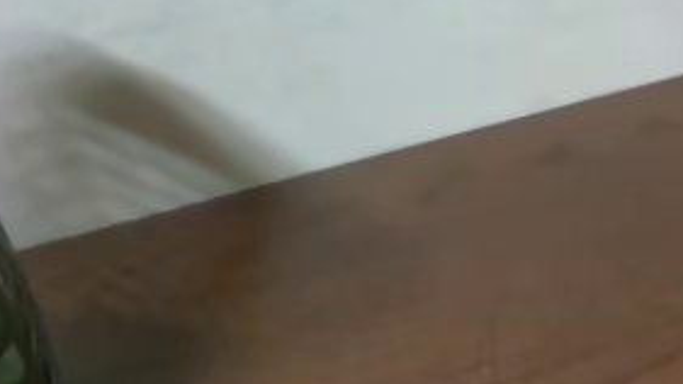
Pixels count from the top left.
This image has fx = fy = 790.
1. From where the camera stands, is pixel (x=156, y=81) or pixel (x=178, y=380) closer?
Of pixel (x=156, y=81) and pixel (x=178, y=380), the one in front from the camera's view is pixel (x=178, y=380).
2. At what distance from the camera does pixel (x=188, y=185) appear?
Pixel (x=188, y=185) has a depth from the camera of 65.7 cm.
3. For this image, determine the depth of pixel (x=54, y=300).
Pixel (x=54, y=300) sits 58.3 cm from the camera.
4. From where the camera is, is pixel (x=484, y=280) the more distant one compared to pixel (x=548, y=15)? Reply YES or NO.
NO
5. Estimate the distance from the camera to pixel (x=275, y=198).
From the viewpoint of this photo, pixel (x=275, y=198) is 62.1 cm away.
6. Say how far pixel (x=156, y=81) is from pixel (x=188, y=185).
A straight line from pixel (x=156, y=81) to pixel (x=188, y=185) would be 8.8 cm long.
